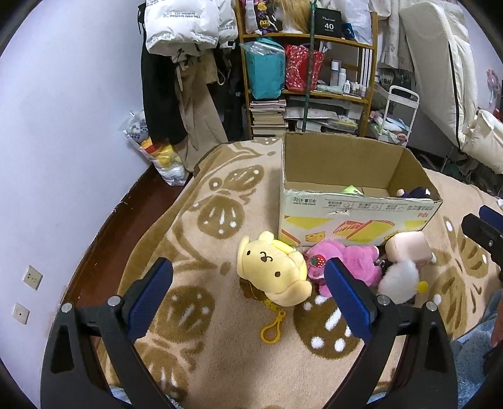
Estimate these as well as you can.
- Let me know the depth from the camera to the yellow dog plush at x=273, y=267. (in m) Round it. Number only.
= 0.21
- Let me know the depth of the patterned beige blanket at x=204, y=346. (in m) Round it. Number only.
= 0.20
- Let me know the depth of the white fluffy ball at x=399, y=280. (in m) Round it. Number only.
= 0.17
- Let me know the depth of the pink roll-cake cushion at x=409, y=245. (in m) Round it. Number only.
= 0.20
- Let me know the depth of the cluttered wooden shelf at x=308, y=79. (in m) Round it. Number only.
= 0.75
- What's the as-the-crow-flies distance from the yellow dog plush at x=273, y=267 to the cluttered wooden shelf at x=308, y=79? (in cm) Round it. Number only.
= 89
